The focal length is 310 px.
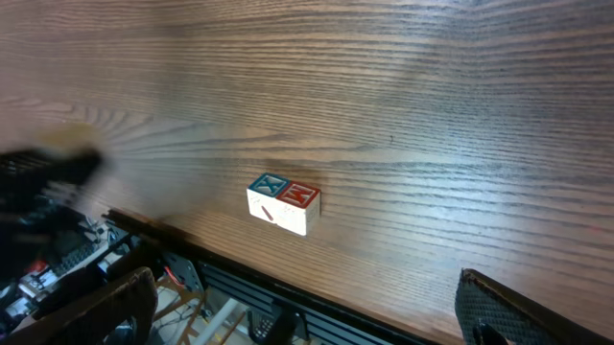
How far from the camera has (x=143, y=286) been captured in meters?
0.088

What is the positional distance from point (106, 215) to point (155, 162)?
10.21 inches

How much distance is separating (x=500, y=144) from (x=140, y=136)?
379 mm

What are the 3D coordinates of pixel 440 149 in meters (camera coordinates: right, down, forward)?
(0.088, -0.014, 0.201)

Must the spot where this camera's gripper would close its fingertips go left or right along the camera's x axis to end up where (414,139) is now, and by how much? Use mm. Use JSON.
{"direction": "right", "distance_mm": 74}

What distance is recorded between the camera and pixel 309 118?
0.792 feet

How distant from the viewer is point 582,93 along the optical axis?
0.151 m

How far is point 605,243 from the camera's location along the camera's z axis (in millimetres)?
179

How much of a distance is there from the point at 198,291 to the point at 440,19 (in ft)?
1.555

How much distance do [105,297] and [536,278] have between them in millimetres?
253

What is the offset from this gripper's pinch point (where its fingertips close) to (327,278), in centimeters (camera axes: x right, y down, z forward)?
(2.5, 8.1, 24.0)

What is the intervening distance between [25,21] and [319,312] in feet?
1.666

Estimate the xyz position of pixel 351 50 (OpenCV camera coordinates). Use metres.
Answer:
(0.030, -0.077, 0.198)

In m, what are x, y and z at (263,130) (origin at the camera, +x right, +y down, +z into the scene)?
(-0.036, -0.035, 0.273)

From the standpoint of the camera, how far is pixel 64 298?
367 millimetres

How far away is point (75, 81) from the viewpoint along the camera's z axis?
0.401 m

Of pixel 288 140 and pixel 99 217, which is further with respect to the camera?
pixel 99 217

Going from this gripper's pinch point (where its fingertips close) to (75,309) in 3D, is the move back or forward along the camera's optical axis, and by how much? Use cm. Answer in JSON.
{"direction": "back", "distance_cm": 2.9}

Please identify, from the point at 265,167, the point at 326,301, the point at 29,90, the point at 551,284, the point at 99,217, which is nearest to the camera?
the point at 551,284

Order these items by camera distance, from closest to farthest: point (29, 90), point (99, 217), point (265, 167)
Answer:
point (265, 167)
point (29, 90)
point (99, 217)

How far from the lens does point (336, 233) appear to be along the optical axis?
29.2cm

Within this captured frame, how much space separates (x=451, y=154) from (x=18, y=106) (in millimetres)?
707

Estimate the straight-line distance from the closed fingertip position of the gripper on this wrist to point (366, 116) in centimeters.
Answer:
14.8

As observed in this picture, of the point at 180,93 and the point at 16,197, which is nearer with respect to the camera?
the point at 16,197

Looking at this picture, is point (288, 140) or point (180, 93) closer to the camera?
point (288, 140)

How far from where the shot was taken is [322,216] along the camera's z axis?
29.0 centimetres

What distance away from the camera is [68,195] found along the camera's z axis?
0.671 ft
